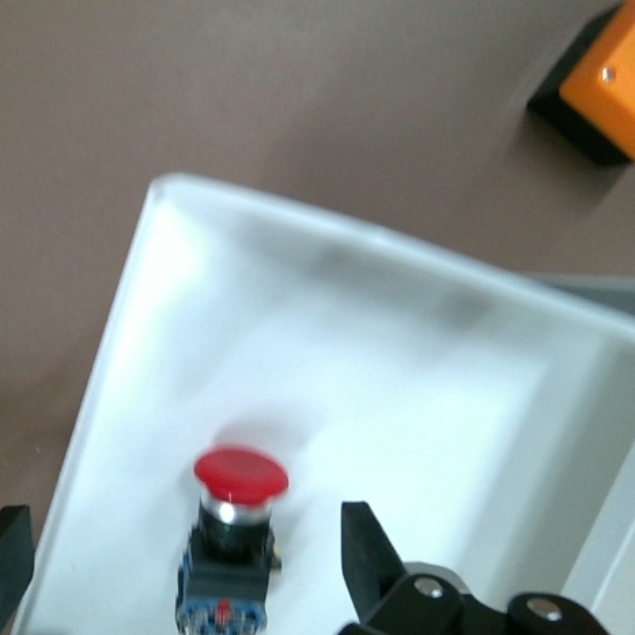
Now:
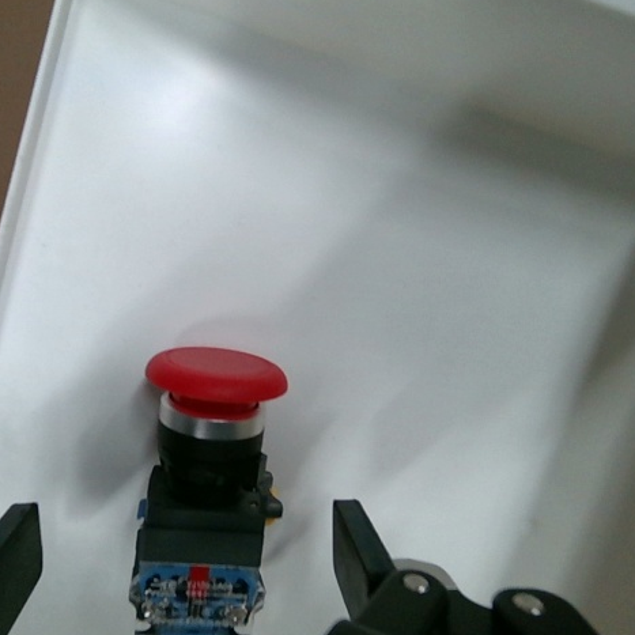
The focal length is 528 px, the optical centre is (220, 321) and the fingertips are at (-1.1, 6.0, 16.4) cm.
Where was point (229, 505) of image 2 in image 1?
[245, 560]
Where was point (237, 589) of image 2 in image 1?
[248, 616]
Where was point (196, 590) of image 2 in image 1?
[221, 615]
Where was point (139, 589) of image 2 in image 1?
[182, 614]
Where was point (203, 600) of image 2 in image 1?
[225, 622]
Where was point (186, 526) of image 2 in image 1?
[216, 574]
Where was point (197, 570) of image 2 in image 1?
[222, 602]
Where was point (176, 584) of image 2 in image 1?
[207, 610]
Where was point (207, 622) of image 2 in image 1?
out of view
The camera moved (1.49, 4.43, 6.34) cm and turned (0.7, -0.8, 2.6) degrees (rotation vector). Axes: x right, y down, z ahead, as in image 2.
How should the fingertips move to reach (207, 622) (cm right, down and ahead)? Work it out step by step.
Match in image 1: out of view, so can't triangulate
Depth ≈ 17.2 cm
Right of the camera = (x - centre x) · depth / focal length = (207 - 220) · 17.2 / 528 = -0.4 cm
Down from the camera = (y - centre y) · depth / focal length = (622 - 321) · 17.2 / 528 = 9.8 cm
From the fingertips = (right, down, depth) - fingertips = (-0.4, 9.8, 17.2) - (-1.1, 6.0, 16.4) = (0.7, 3.8, 0.8) cm
If I closed now, would that point be between the fingertips? no
